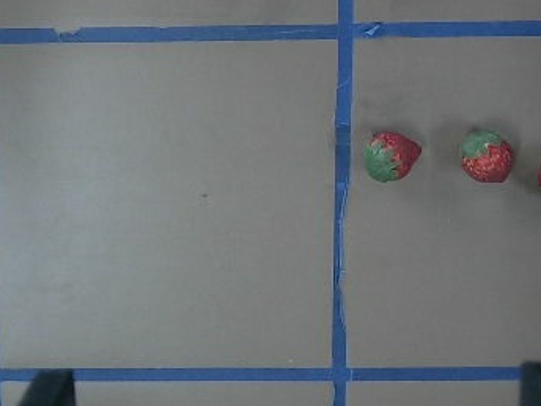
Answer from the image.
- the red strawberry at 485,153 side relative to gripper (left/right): right
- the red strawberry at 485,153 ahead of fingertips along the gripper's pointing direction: 12in
